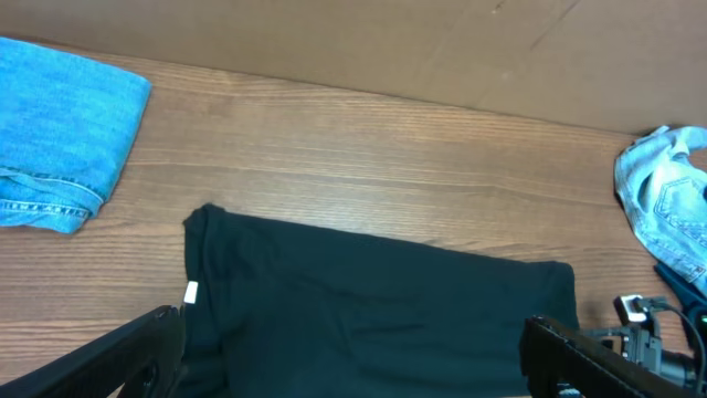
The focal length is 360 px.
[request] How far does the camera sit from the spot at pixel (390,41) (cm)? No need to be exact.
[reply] about 52 cm
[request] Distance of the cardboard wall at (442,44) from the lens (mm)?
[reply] about 529 mm
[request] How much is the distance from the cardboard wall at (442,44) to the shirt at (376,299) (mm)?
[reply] about 385 mm
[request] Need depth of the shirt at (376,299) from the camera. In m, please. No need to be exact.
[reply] about 0.52 m
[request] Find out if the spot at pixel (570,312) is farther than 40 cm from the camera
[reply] yep
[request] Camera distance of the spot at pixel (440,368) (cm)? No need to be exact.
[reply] about 51 cm
